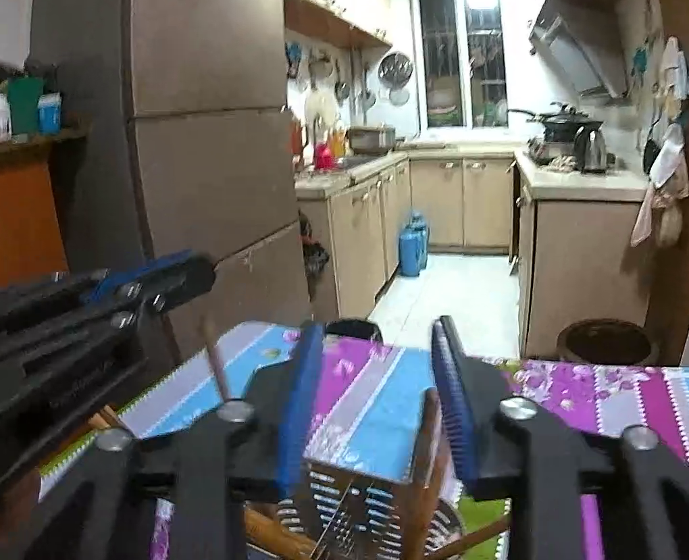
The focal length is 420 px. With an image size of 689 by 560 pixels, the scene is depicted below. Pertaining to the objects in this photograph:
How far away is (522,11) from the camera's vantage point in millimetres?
2586

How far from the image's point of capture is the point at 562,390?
0.46 meters

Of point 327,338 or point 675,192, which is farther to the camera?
point 675,192

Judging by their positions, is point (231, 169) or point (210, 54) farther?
point (231, 169)

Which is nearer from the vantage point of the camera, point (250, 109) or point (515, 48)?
point (250, 109)

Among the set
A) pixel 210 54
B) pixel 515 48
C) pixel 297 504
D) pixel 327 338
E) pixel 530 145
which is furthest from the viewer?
pixel 515 48

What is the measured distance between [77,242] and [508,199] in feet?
8.66

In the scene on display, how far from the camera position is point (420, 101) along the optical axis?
315.5cm

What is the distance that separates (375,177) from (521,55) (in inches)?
71.77

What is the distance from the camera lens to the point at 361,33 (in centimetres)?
247.4

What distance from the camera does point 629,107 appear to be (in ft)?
5.00

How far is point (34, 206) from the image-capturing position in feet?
2.40

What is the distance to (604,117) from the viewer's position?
194.4cm

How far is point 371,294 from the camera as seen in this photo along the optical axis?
2.30 m

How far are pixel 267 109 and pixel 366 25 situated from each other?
179.5 centimetres

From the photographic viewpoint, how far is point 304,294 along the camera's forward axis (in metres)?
1.37

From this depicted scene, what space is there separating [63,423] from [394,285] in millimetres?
2646

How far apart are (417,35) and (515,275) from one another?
210.1 centimetres

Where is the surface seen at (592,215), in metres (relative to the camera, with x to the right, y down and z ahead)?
(0.903, -0.219, 1.310)

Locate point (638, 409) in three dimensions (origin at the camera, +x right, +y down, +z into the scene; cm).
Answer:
(34.7, 16.9, 39.3)

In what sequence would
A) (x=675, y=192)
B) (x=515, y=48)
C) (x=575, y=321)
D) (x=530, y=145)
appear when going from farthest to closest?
1. (x=515, y=48)
2. (x=530, y=145)
3. (x=575, y=321)
4. (x=675, y=192)

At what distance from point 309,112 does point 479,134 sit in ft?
4.75

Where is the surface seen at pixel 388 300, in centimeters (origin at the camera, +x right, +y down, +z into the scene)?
(26.5, 12.7, 249.6)
